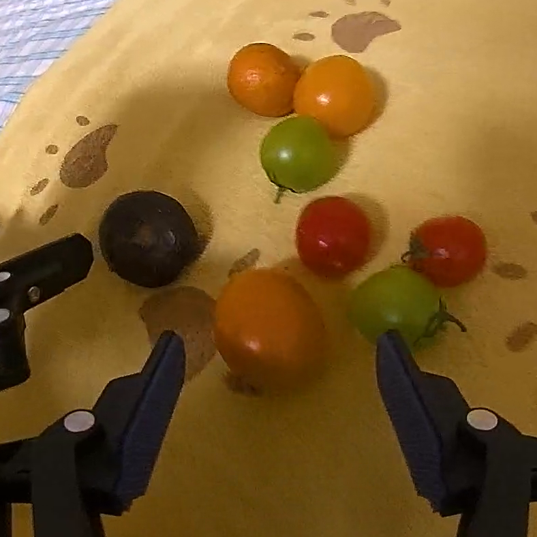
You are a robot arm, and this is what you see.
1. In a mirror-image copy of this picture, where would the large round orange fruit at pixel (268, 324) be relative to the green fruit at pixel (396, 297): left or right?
Right.
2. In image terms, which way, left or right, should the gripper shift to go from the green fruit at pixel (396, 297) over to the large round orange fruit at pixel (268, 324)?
Left.
